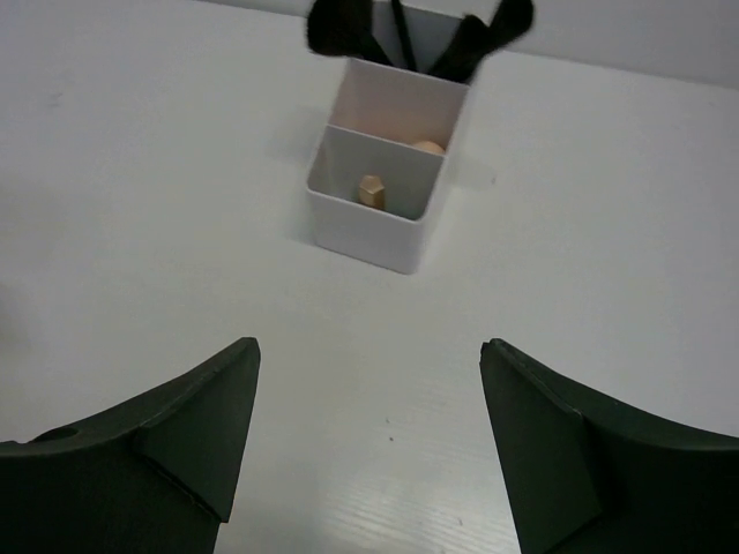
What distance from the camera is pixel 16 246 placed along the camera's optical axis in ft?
1.233

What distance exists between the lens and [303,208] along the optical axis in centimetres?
40.0

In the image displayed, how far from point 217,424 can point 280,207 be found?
0.312 meters

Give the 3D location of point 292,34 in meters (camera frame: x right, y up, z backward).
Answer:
(-0.100, 0.293, -0.531)

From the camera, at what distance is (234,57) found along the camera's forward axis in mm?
508

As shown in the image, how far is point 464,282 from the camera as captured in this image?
0.365m

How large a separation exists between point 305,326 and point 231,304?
61 mm

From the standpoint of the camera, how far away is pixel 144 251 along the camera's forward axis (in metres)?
0.375

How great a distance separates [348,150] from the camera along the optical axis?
346 millimetres

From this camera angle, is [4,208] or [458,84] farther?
[4,208]

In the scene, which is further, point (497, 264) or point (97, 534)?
point (497, 264)

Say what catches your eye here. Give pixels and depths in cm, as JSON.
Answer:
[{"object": "box", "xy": [367, 237], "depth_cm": 34.3}]

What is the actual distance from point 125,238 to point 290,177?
0.150 meters

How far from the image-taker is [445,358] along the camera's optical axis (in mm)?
332

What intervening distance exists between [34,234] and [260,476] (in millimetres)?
288

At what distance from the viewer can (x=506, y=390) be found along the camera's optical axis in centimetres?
12.2

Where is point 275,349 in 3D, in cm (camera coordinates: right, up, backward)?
(-7.5, -4.9, -33.3)

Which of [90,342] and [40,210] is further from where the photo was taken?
[40,210]
